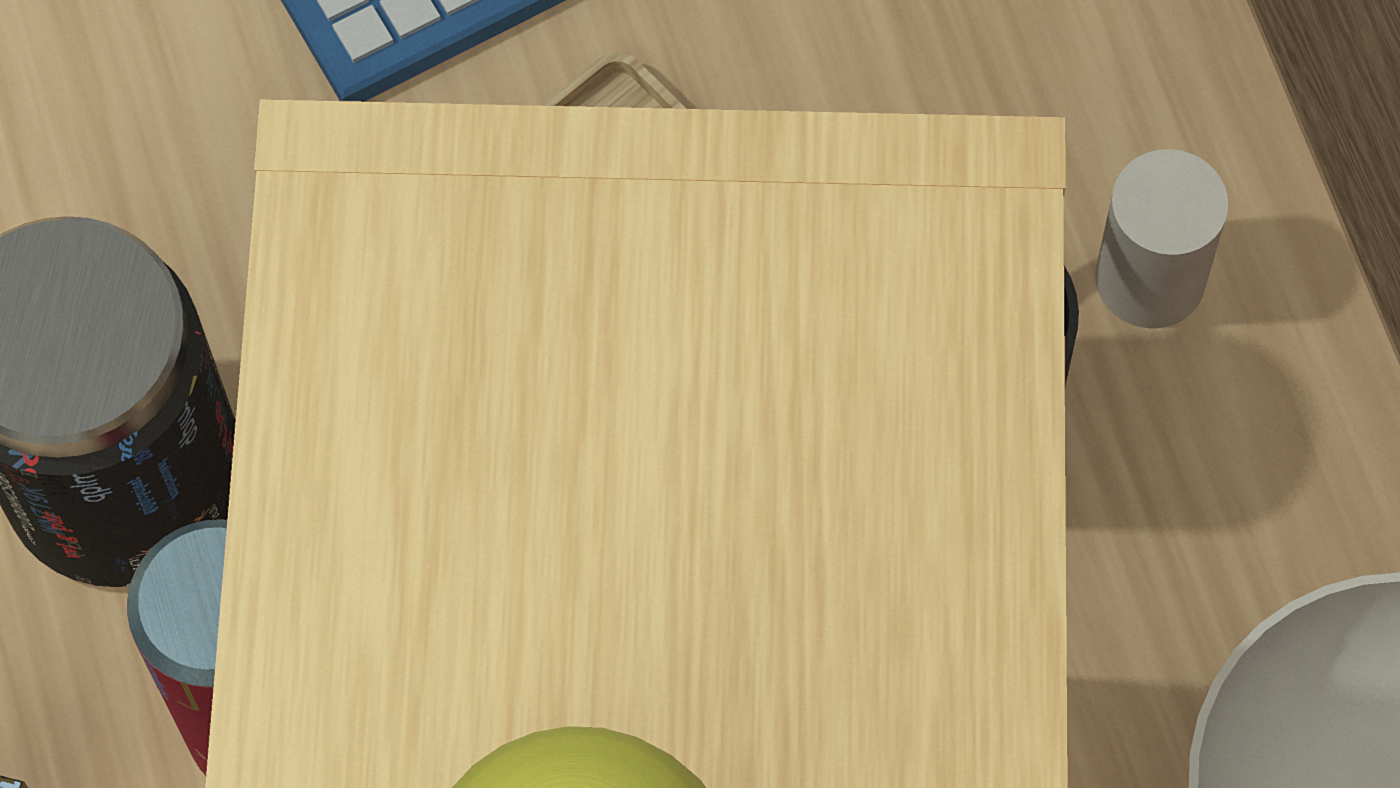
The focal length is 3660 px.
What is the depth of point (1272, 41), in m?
2.160
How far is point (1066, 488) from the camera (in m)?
1.254
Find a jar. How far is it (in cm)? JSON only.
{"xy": [104, 400], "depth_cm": 112.6}
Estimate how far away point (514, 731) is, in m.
0.788
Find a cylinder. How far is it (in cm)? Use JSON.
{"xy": [1160, 238], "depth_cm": 121.9}
